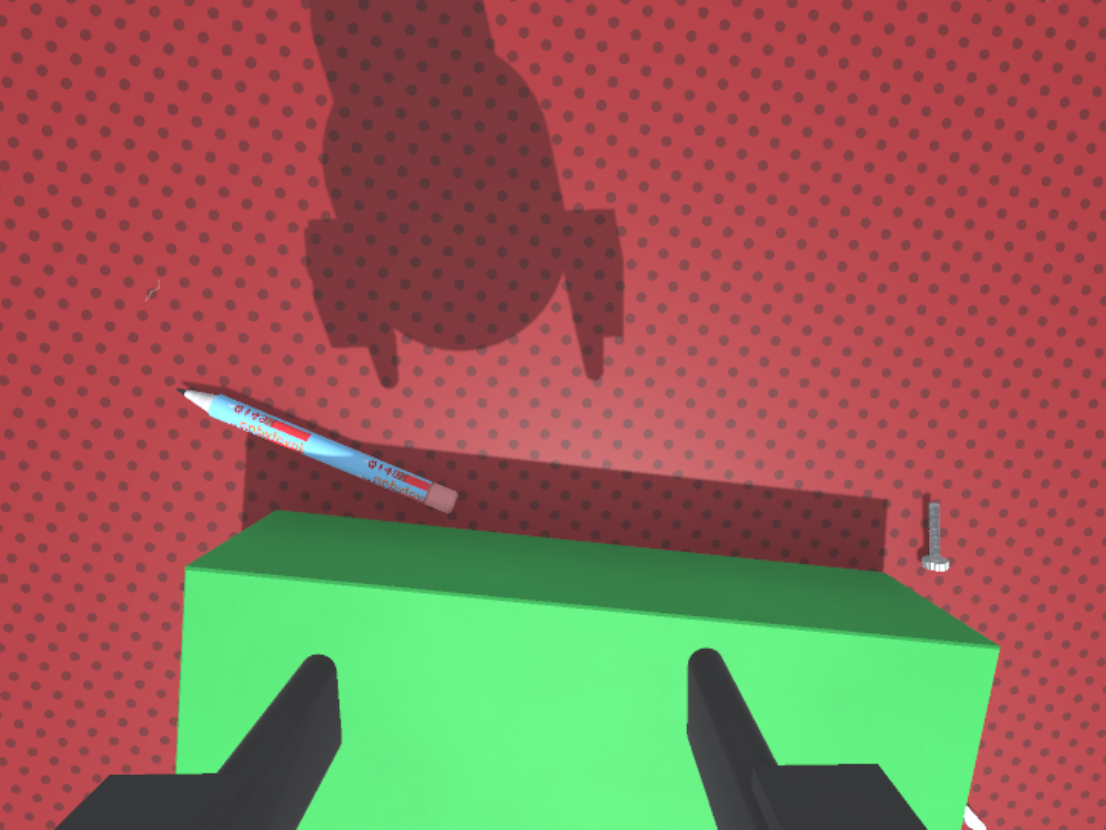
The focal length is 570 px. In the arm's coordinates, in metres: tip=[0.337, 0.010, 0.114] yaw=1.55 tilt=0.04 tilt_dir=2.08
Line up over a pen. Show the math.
Pen: at (324, 449)
Spot straight below the gripper: (524, 519)
Offset right in the image ≈ -0.077 m
Offset up in the image ≈ 0.033 m
Image right, in the arm's axes = (cos(yaw), sin(yaw)) = (cos(1.55), sin(1.55)) = (0.021, 1.000)
Image up, in the arm's axes = (-sin(yaw), cos(yaw)) = (-1.000, 0.021)
Move = offset right × image right + offset up × image up = -0.077 × (0.021, 1.000) + 0.033 × (-1.000, 0.021) = (-0.035, -0.076) m
New position = tip + move = (0.337, 0.010) + (-0.035, -0.076) = (0.302, -0.066) m
Distance to move = √((-0.035)² + (-0.076)²) = 0.084 m
Already lined up (within 0.02 m)? 0.084 ≥ 0.02, so no
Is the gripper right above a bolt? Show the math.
Bolt: at (934, 541)
Spot straight below the gripper: (524, 519)
Offset right in the image ≈ 0.170 m
Offset up in the image ≈ -0.012 m
Image right, in the arm's axes = (cos(yaw), sin(yaw)) = (cos(1.55), sin(1.55)) = (0.021, 1.000)
Image up, in the arm's axes = (-sin(yaw), cos(yaw)) = (-1.000, 0.021)
Move = offset right × image right + offset up × image up = 0.170 × (0.021, 1.000) + (-0.012) × (-1.000, 0.021) = (0.016, 0.170) m
New position = tip + move = (0.337, 0.010) + (0.016, 0.170) = (0.353, 0.180) m
Distance to move = √(0.016² + 0.170²) = 0.171 m
Lined up (within 0.02 m)? 0.171 ≥ 0.02, so no
